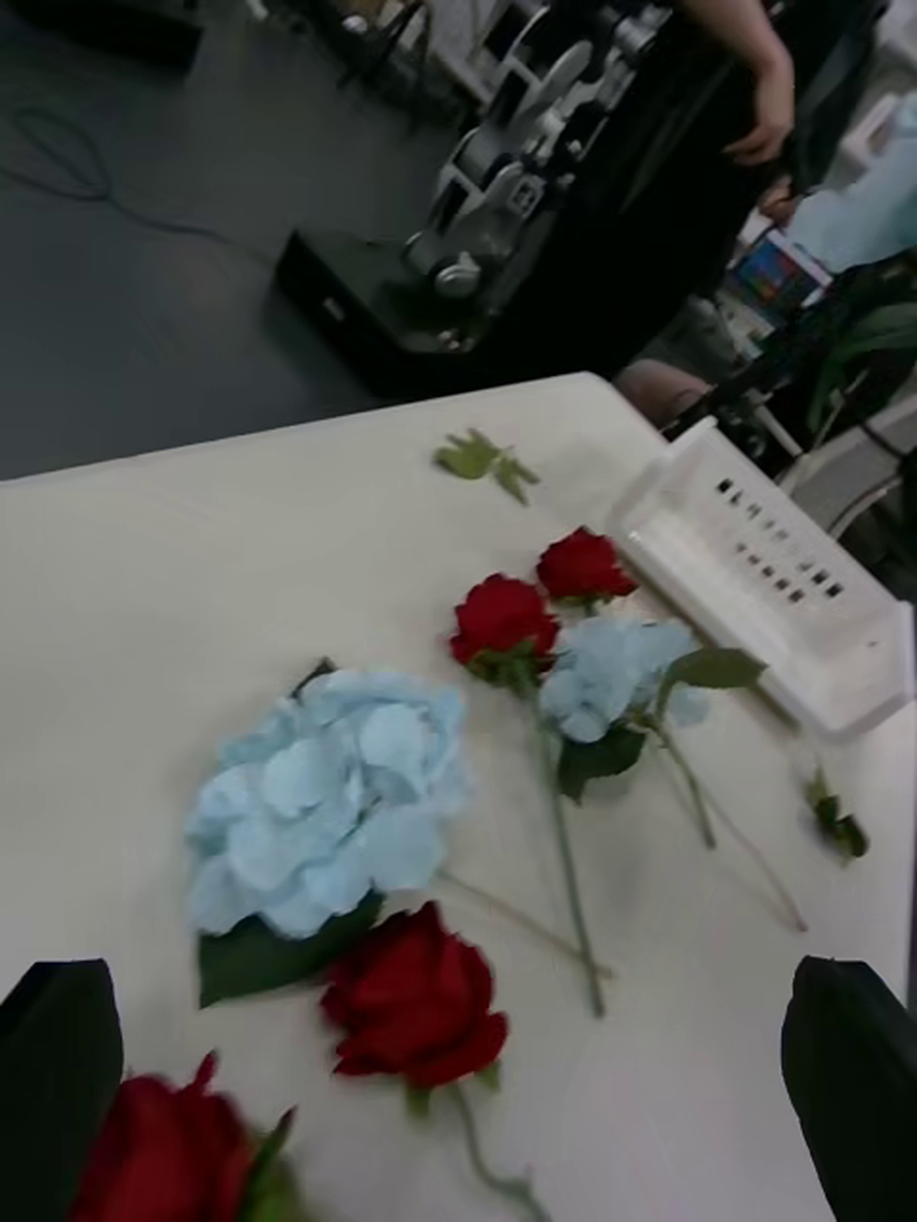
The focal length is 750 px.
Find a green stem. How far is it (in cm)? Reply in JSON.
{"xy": [520, 1194], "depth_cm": 36.5}
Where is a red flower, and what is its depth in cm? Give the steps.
Position in the image: (415, 999)
Endpoints: (340, 1026), (490, 975)
Size in the image = √((490 − 340)² + (1026 − 975)²) = 158 px
True size ≈ 7.6 cm
Depth = focal length × true size ÷ size in the image = 750 × 7.6 ÷ 158 = 36.1 cm
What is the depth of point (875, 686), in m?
0.828
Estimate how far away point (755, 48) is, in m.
1.288
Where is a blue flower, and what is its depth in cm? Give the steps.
Position in the image: (344, 787)
Endpoints: (197, 803), (463, 803)
Size in the image = 463 − 197 = 266 px
True size ≈ 13.8 cm
Depth = focal length × true size ÷ size in the image = 750 × 13.8 ÷ 266 = 38.9 cm
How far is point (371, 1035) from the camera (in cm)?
32.8
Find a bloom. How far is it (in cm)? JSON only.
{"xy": [153, 1148], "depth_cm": 24.8}
